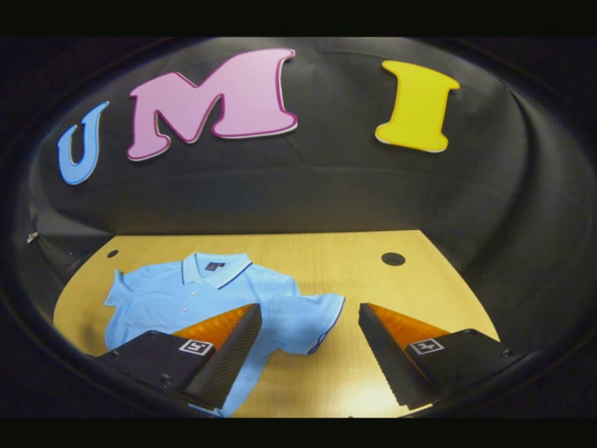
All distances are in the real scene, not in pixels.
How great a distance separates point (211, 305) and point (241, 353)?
257 millimetres

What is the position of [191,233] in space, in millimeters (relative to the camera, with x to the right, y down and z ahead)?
(-347, 27, 532)

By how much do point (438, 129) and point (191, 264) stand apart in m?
0.691

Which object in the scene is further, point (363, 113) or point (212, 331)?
point (363, 113)

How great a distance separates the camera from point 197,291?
32.1 centimetres

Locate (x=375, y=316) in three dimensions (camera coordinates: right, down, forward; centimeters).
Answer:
(5.3, 7.2, 10.8)

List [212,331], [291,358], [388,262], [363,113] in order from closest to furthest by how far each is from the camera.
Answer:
1. [212,331]
2. [291,358]
3. [363,113]
4. [388,262]

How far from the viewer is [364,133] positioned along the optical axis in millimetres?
308

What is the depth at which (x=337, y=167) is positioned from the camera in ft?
1.220

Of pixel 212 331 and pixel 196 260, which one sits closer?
pixel 212 331

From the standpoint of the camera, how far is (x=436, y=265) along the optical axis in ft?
1.215

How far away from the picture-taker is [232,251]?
0.470 m

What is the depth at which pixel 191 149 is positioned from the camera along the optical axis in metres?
0.318

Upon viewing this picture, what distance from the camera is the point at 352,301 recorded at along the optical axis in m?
0.306

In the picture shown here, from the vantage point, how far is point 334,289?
1.106ft

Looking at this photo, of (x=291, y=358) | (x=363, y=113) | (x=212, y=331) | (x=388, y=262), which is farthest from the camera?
(x=388, y=262)

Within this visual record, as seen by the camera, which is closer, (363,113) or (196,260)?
(363,113)

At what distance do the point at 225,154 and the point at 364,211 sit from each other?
0.371 meters

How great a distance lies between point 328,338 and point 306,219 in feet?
1.097

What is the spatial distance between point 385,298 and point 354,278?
0.277 feet

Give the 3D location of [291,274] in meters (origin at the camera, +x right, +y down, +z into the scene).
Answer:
(-0.016, 0.119, 0.382)

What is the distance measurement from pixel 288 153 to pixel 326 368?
1.378 feet

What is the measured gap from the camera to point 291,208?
1.515 feet
